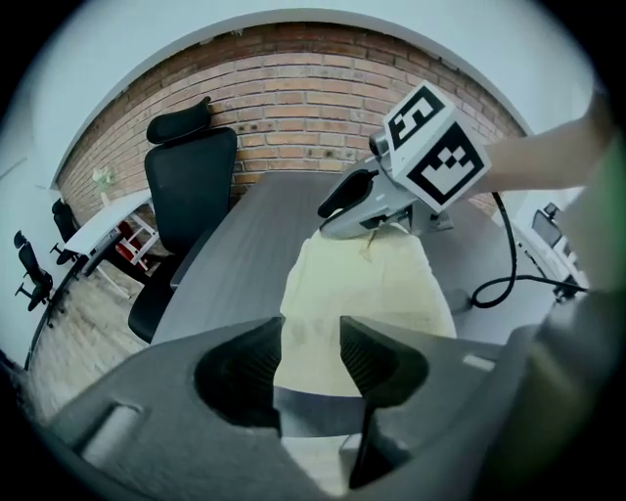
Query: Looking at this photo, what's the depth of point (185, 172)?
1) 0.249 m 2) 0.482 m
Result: 2) 0.482 m
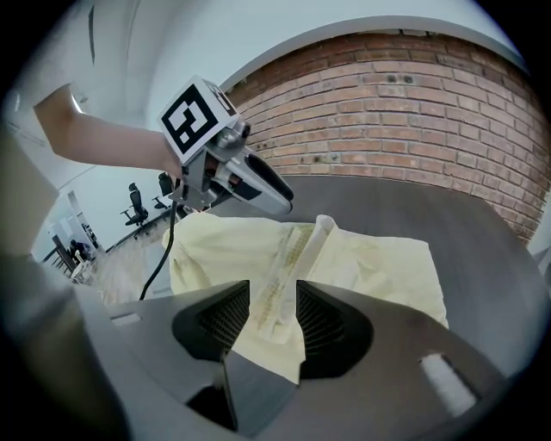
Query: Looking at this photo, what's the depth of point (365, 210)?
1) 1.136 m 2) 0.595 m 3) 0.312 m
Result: 3) 0.312 m
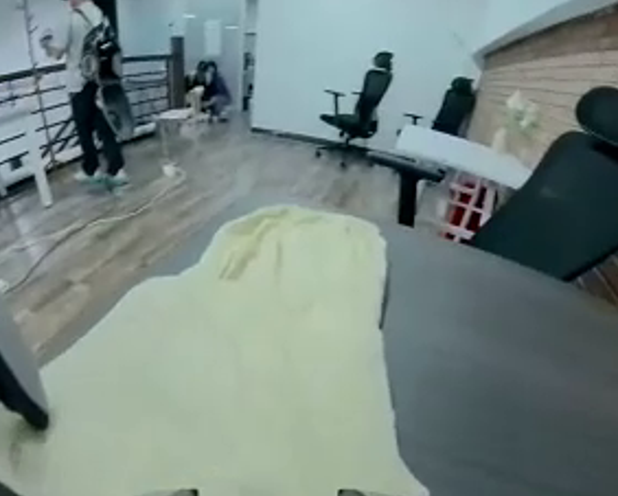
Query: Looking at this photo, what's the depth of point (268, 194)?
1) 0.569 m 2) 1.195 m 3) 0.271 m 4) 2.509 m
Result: 1) 0.569 m
